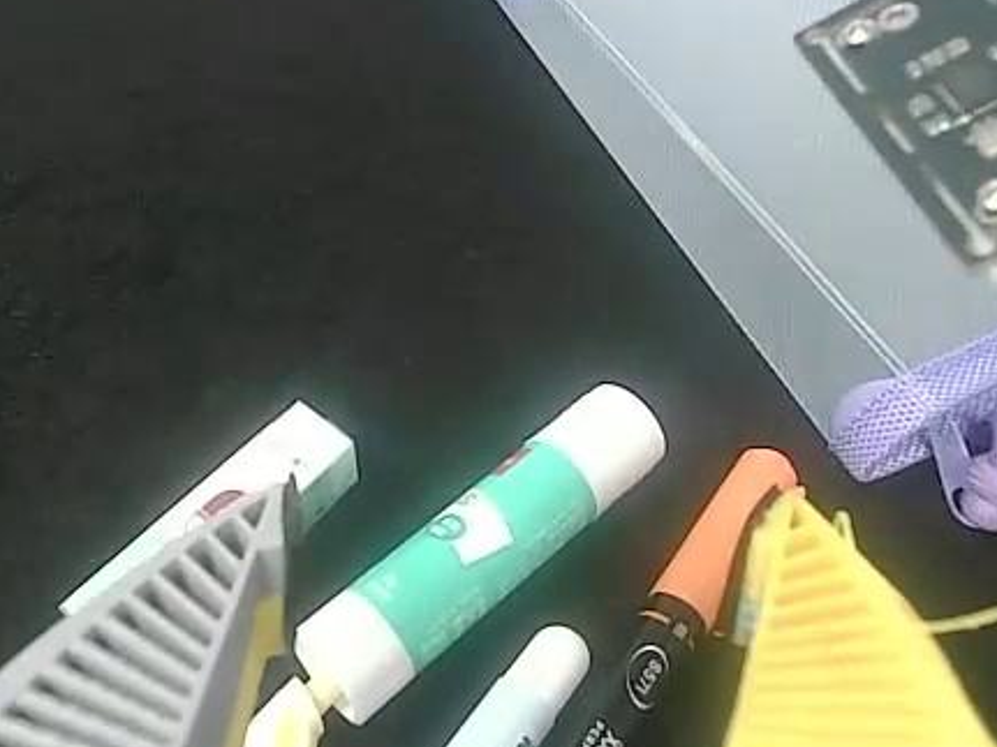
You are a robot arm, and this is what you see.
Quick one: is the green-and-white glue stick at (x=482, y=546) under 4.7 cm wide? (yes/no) yes
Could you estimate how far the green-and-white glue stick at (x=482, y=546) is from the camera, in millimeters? It's 197 mm away.
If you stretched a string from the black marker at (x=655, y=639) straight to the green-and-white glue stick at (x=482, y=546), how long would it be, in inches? ~1.4 in
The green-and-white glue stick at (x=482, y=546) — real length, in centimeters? Estimated 8.5 cm.
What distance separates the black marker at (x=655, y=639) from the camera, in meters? Estimated at 0.191 m.
